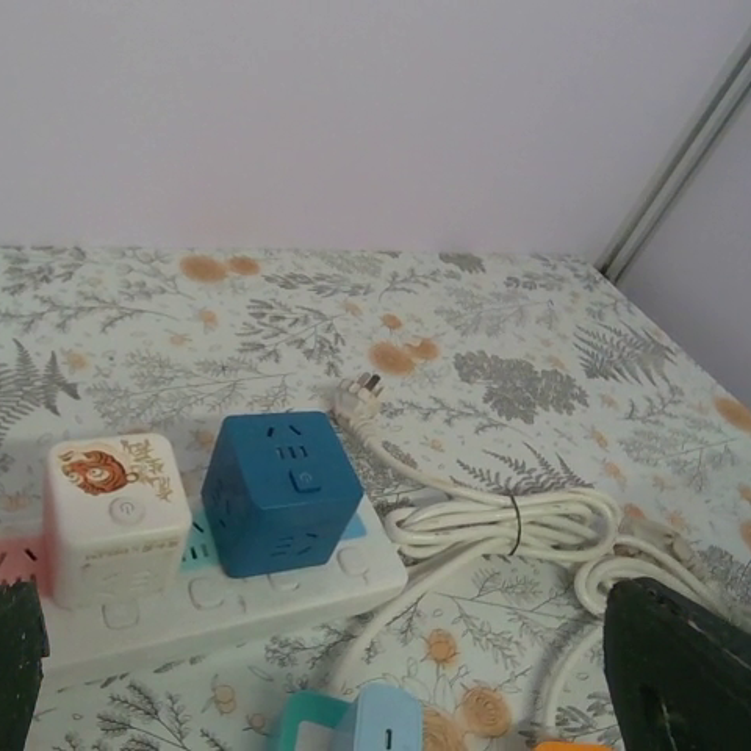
1. From which side of the photo should a sideways-moving cover start so that the teal power strip at (205, 548) stays visible longer than the cyan plug at (380, 720), right or left?
right
2. Cutting a strip off one side of this photo to lose the cyan plug at (380, 720) but keep the teal power strip at (205, 548), which side should I cut, right or left?
right
